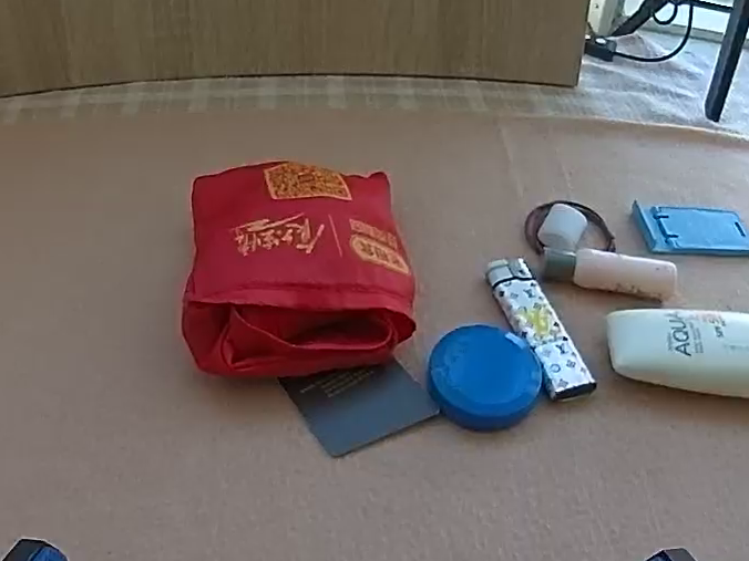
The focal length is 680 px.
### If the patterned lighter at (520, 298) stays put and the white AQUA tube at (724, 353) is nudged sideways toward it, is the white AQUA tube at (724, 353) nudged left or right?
left

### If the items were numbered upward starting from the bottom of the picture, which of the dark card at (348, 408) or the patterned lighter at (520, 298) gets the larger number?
the patterned lighter

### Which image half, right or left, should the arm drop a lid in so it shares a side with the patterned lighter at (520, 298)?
right

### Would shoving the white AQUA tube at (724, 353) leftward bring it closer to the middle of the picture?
yes

